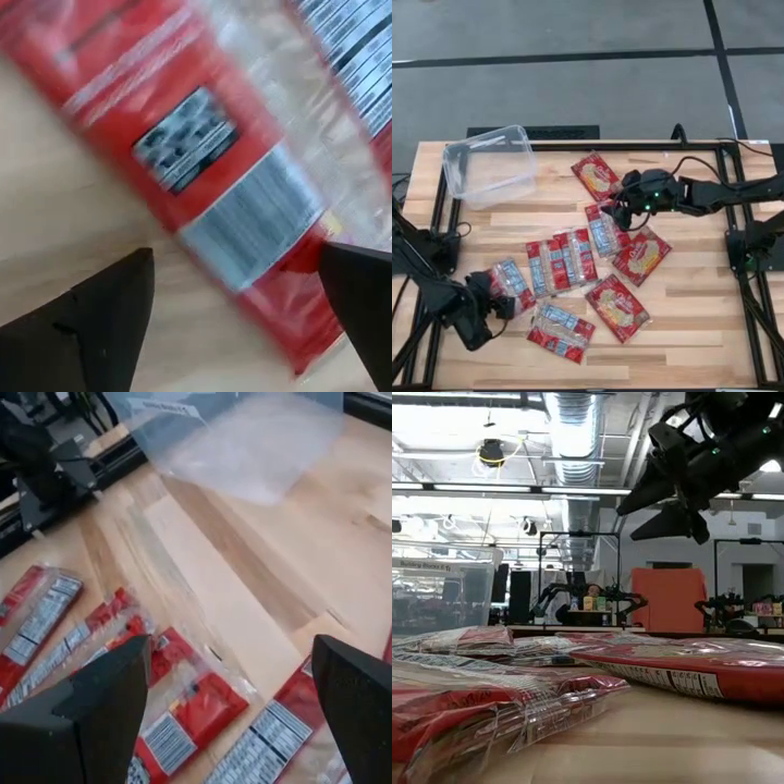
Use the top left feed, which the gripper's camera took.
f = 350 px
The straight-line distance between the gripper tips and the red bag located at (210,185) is 29 millimeters.
